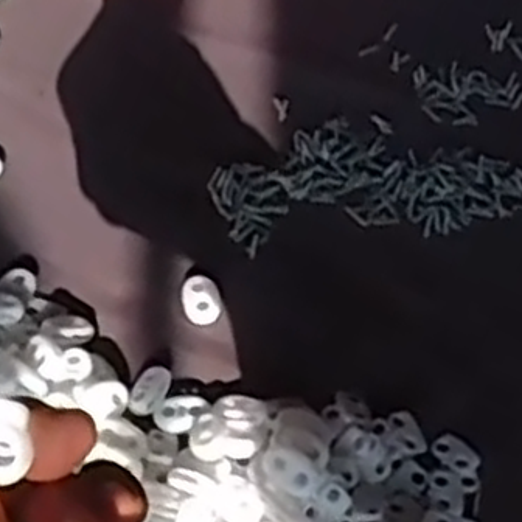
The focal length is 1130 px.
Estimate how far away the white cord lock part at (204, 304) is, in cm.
47.2
